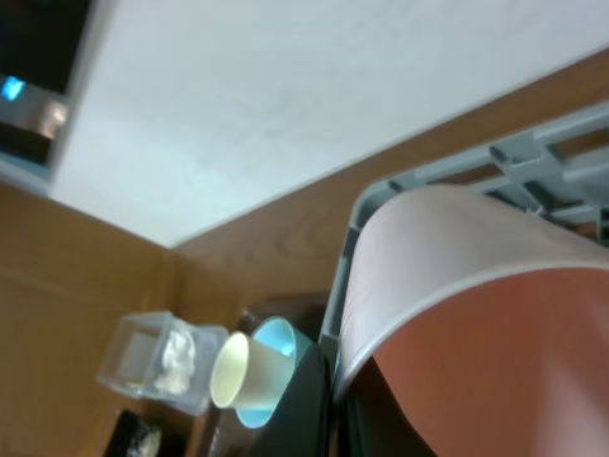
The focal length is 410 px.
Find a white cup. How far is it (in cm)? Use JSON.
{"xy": [251, 372], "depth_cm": 41.7}
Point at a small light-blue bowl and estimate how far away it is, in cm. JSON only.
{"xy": [277, 335], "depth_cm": 48.4}
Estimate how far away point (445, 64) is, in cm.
41.6
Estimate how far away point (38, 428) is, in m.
1.010
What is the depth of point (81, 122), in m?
0.706
